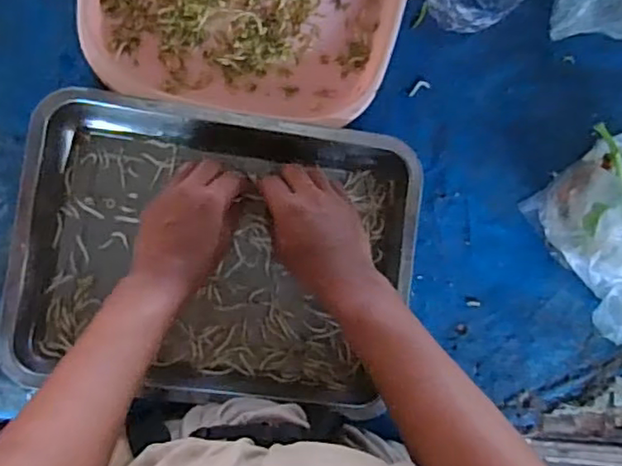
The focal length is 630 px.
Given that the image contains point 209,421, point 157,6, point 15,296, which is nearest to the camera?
point 209,421

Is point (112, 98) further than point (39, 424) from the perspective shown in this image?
Yes

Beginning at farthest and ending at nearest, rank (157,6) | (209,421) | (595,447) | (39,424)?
(595,447) → (157,6) → (209,421) → (39,424)

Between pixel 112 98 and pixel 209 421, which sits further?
pixel 112 98

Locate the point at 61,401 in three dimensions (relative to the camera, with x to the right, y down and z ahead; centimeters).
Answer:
(-16.5, 11.2, 41.2)

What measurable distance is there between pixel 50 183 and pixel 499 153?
1.437ft

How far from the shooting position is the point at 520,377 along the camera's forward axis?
24.62 inches

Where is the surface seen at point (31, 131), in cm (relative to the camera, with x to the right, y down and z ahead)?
(-23.6, -8.6, 52.6)

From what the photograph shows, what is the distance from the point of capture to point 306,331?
0.586 m

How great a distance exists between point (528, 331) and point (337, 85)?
313mm

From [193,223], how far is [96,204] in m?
0.118

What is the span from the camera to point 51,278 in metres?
0.551

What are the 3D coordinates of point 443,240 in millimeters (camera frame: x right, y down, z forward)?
(133, 7, 629)

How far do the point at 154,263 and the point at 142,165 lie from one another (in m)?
0.124

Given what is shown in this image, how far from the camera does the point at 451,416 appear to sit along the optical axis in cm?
43.7

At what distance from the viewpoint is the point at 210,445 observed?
1.343 ft

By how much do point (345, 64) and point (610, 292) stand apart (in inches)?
13.19

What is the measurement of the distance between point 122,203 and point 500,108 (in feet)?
1.297

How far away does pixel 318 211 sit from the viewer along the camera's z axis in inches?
20.07

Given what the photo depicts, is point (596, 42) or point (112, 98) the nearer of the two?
point (112, 98)

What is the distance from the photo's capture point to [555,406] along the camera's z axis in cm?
62.7

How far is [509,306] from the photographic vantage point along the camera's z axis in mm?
632

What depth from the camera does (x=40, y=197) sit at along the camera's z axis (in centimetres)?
53.7
